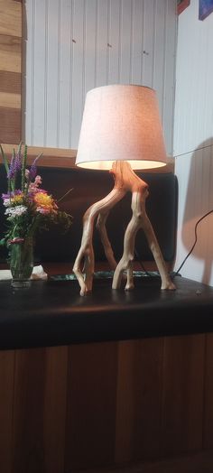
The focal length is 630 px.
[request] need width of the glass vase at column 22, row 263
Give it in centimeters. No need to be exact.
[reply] 7 cm
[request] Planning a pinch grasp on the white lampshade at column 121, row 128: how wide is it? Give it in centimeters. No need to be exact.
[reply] 26 cm
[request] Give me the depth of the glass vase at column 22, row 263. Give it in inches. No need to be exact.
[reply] 79 in
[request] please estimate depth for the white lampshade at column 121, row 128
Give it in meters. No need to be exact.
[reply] 1.90 m
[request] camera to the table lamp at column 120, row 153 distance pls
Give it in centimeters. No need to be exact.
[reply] 188 cm
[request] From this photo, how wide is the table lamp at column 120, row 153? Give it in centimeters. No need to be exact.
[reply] 26 cm
